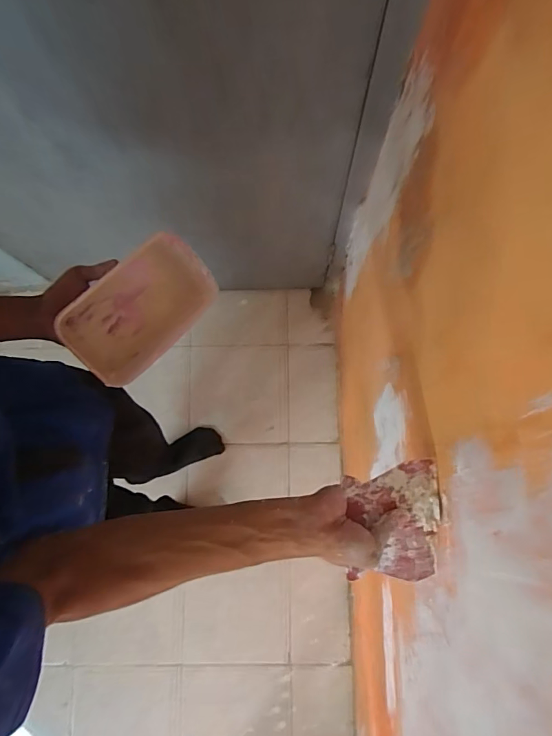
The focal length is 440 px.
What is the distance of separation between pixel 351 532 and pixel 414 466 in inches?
3.90

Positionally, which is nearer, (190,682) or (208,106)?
(208,106)

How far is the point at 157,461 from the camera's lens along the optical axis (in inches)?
48.60

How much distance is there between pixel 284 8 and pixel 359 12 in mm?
83

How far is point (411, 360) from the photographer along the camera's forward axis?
0.552m

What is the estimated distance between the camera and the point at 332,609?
1.179 metres

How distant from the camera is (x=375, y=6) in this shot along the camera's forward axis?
47.9cm

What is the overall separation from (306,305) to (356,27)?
2.821 feet

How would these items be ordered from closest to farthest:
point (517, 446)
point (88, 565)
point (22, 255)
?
1. point (517, 446)
2. point (88, 565)
3. point (22, 255)

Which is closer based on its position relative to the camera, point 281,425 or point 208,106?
point 208,106

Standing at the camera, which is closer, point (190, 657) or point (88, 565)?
point (88, 565)

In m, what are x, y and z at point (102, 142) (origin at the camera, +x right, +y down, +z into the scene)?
(-0.267, -0.349, 0.681)

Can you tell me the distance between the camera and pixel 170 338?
582 millimetres

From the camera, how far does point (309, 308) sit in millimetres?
1332

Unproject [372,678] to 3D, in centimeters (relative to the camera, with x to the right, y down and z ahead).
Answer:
(24.3, 78.7, 111.7)

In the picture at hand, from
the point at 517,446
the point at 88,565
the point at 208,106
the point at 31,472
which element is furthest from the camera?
the point at 208,106

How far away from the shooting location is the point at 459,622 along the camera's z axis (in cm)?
41.2

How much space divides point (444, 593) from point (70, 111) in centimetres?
77.5

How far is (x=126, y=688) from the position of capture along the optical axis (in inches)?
47.09

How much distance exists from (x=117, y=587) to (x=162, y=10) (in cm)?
58.8

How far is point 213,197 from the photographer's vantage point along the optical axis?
82.1cm

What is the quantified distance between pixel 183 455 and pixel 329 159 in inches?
33.87

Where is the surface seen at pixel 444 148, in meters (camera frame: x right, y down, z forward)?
(0.162, -0.211, 0.424)
